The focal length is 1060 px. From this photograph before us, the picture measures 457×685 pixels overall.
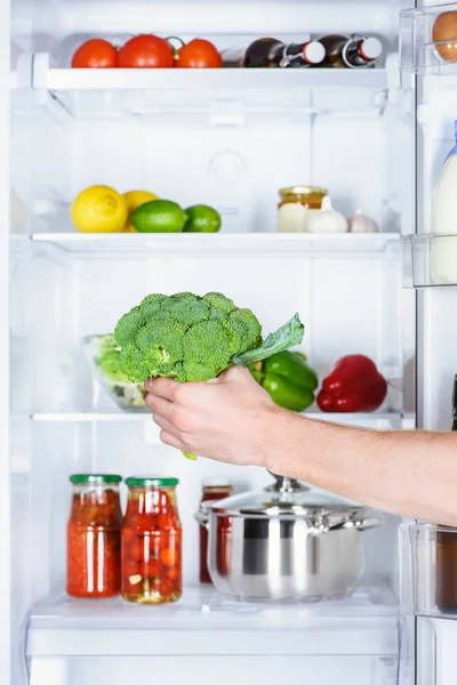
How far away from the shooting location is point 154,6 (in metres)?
2.35

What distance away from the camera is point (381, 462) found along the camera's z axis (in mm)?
1226

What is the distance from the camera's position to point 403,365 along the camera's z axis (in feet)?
6.66

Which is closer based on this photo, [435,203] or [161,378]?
[161,378]

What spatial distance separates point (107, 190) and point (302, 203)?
0.41m

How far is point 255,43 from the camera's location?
85.6 inches

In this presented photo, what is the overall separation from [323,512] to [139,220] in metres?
0.68

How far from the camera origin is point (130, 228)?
7.34 ft

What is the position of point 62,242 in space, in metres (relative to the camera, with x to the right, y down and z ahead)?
(-0.34, -0.21, 2.19)

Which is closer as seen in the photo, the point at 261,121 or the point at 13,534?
the point at 13,534

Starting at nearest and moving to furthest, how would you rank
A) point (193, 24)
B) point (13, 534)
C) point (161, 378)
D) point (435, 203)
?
point (161, 378) < point (435, 203) < point (13, 534) < point (193, 24)

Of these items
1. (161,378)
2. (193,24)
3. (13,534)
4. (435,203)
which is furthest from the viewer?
(193,24)

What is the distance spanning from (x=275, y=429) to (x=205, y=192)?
1258 millimetres

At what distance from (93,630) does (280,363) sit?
24.9 inches

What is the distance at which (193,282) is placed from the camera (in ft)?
7.92

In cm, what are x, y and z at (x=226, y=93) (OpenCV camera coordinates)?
(0, -52, 220)

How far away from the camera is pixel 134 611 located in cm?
204

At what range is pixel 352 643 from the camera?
1993 millimetres

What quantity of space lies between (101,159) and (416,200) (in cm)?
81

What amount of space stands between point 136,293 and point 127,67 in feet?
1.76

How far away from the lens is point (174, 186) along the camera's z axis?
7.97ft

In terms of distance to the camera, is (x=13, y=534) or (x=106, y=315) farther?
(x=106, y=315)

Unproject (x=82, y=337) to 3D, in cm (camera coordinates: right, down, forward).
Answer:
(-30, -1, 220)
